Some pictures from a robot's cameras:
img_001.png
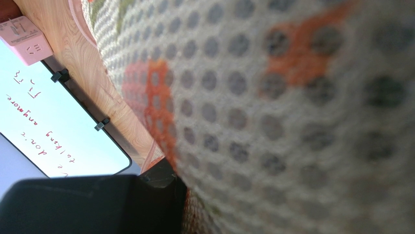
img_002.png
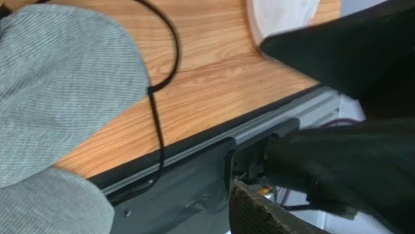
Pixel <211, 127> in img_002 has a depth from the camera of 51.1 cm.
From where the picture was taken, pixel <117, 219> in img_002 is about 39.6 cm away.
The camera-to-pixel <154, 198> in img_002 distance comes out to 44.0 cm.
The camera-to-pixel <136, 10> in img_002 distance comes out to 37.3 cm.
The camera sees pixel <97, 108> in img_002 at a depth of 31.8 cm.
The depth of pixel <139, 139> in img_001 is 45.2 cm.
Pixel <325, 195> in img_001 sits 3.4 cm from the camera.
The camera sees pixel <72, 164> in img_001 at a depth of 58.8 cm.
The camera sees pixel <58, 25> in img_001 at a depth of 32.4 cm.
